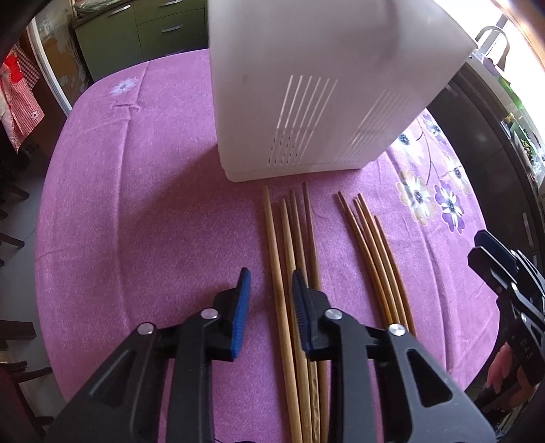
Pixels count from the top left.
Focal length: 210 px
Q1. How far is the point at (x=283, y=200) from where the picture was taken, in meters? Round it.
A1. The depth is 0.16m.

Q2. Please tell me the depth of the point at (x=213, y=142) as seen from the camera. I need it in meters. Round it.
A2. 0.17m.

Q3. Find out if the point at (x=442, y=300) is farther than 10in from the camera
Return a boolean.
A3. false

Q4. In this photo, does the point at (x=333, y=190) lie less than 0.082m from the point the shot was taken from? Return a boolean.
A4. false

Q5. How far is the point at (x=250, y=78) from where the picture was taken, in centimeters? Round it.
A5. Around 7cm.

